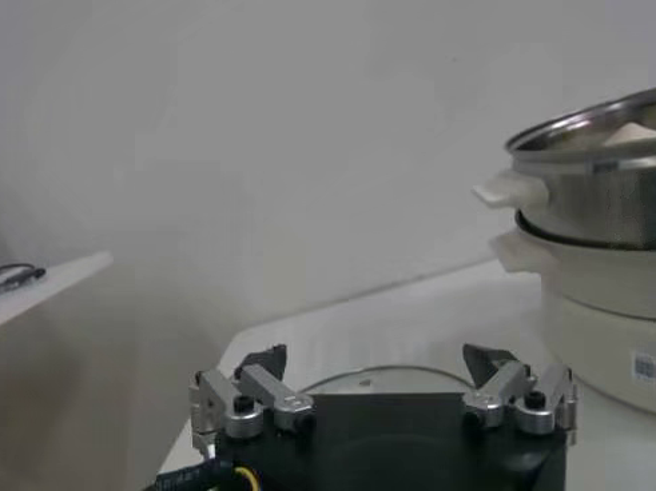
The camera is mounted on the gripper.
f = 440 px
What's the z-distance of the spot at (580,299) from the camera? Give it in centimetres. 34.7 centimetres
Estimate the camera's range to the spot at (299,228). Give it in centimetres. 73.1 centimetres
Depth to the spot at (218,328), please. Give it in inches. 31.0 inches
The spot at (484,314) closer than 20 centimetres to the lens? no
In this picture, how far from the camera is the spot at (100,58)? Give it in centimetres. 66.9 centimetres
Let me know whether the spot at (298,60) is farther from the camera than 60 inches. no
